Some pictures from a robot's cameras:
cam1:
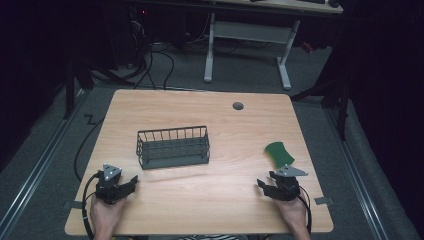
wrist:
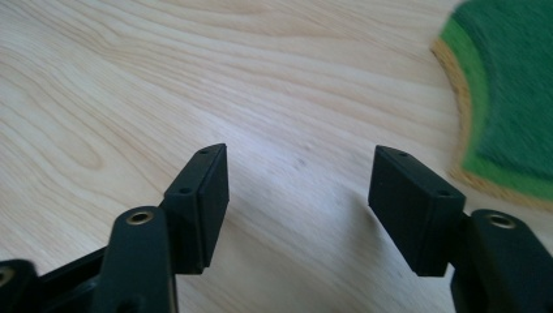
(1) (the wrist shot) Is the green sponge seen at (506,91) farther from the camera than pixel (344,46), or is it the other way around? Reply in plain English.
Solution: Probably pixel (344,46).
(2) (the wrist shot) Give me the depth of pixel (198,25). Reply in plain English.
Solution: About 0.169 meters from the camera.
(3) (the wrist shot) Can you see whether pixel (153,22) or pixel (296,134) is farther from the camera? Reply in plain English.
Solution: Looks like pixel (153,22).
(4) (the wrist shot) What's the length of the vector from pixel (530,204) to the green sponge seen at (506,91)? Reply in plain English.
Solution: Best guess: 0.044 meters.
